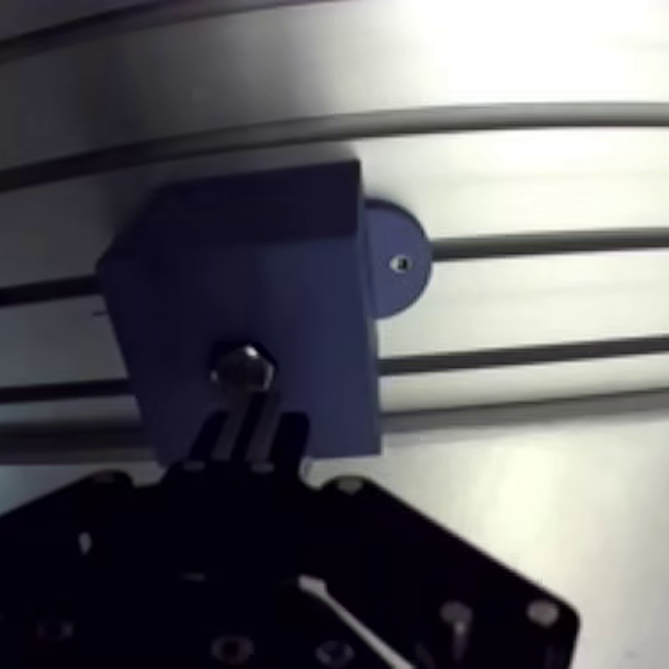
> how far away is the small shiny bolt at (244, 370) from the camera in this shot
187 mm
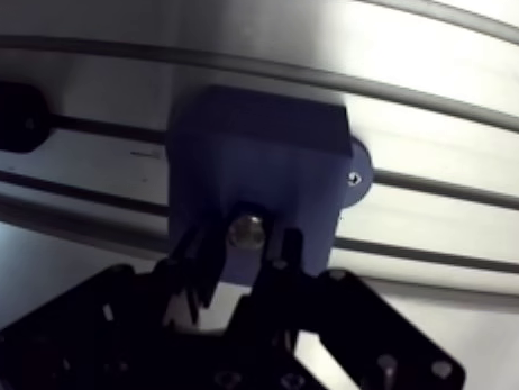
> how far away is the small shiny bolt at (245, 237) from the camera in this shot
175 mm
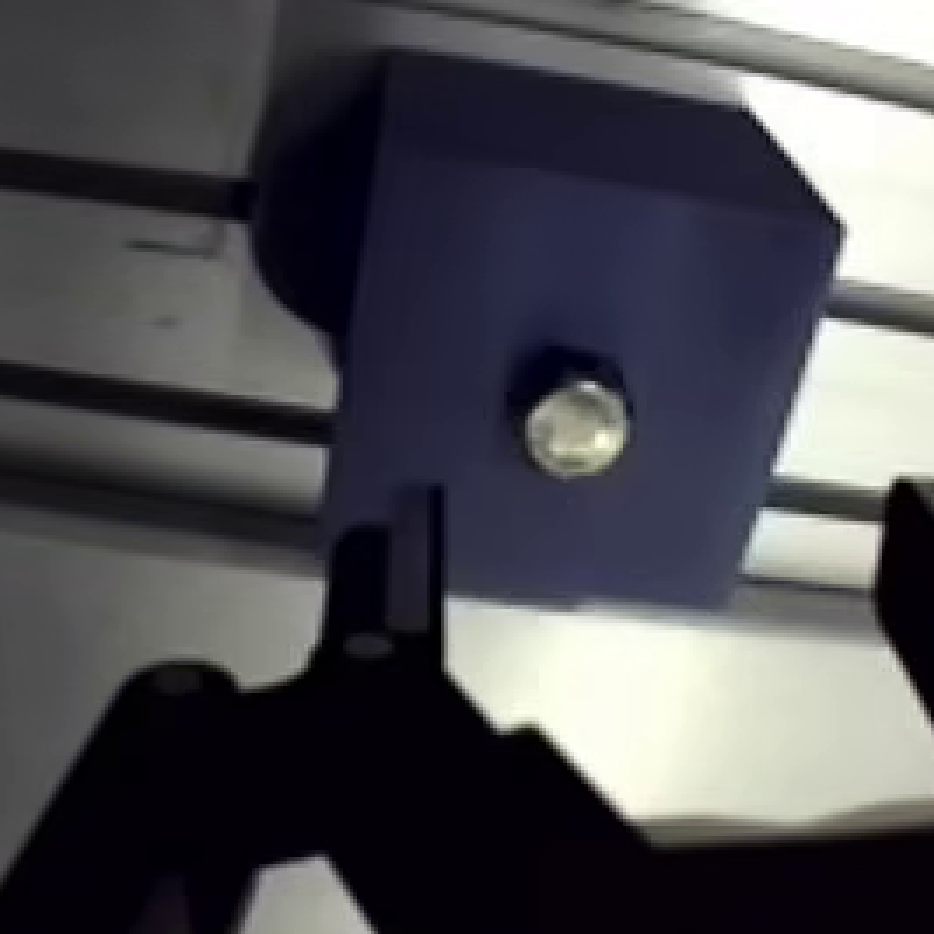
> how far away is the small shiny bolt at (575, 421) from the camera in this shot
210 mm
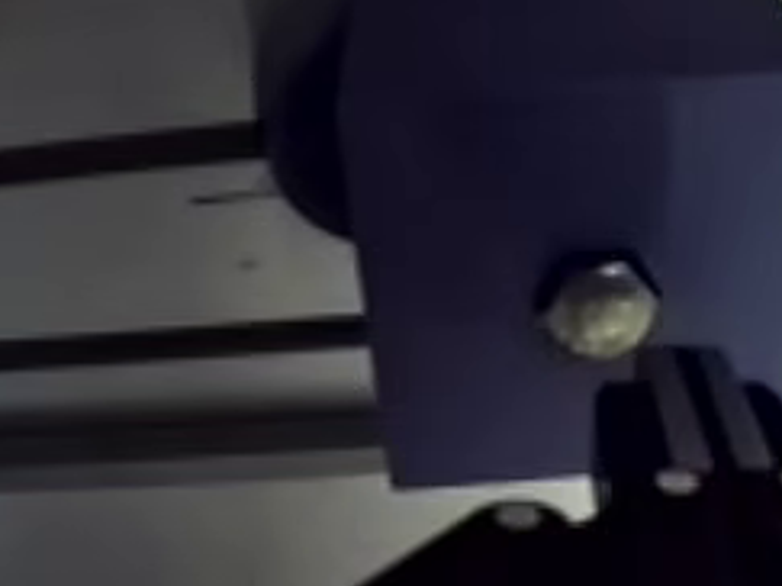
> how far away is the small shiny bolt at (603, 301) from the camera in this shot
190 mm
